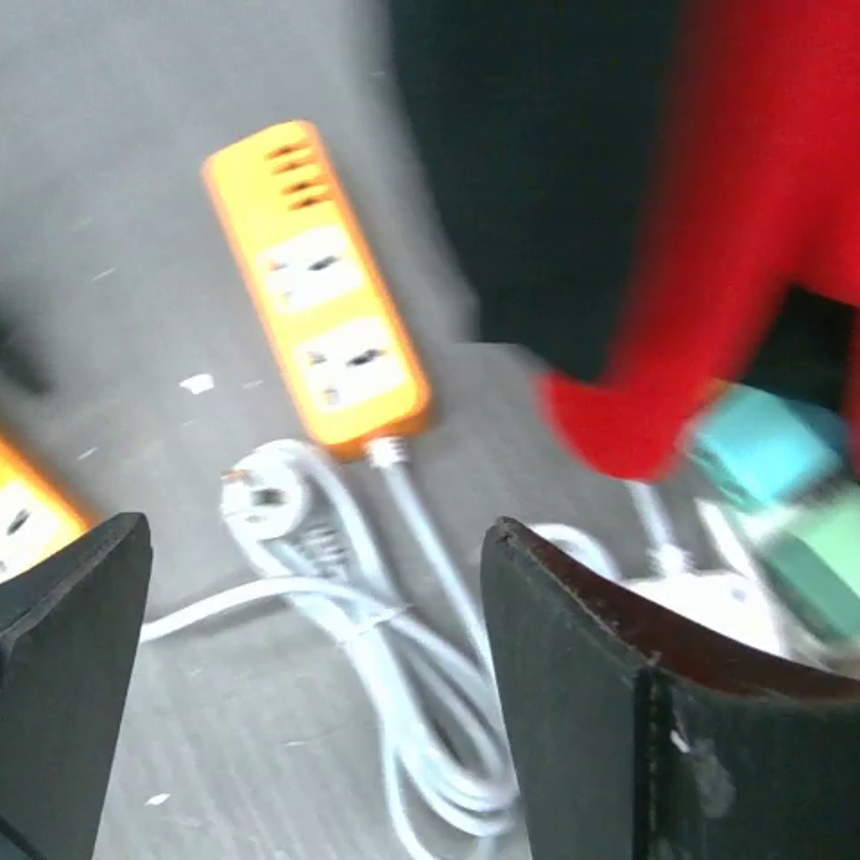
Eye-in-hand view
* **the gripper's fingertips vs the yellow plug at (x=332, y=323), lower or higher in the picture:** lower
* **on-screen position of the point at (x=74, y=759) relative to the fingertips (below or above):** below
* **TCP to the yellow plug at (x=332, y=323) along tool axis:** 16.9 cm
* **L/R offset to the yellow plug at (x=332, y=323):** right: 0.6 cm
